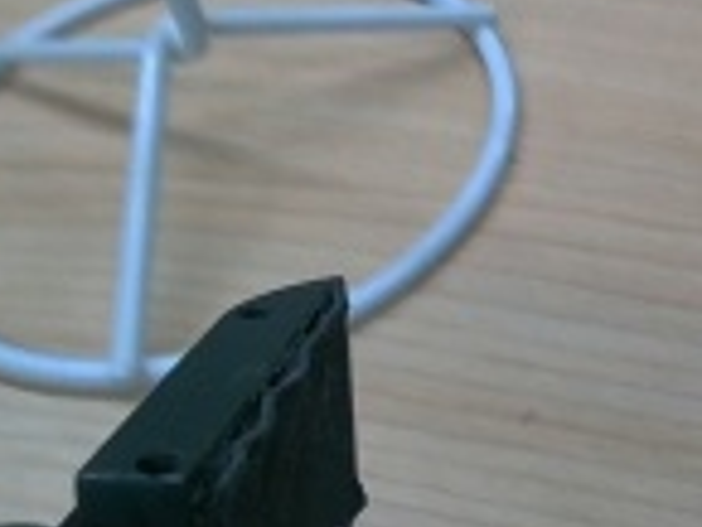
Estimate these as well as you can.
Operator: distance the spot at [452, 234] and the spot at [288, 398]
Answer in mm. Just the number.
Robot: 123
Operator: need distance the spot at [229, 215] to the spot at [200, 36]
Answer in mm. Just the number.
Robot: 36
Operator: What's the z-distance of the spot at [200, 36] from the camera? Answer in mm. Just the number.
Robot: 214
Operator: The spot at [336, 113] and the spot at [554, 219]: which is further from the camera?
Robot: spot at [336, 113]
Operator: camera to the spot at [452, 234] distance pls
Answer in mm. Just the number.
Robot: 203
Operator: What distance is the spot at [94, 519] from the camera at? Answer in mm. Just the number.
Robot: 70
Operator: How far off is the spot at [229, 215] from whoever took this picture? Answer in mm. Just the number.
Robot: 225
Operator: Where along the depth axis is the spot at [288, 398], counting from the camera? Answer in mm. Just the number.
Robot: 83
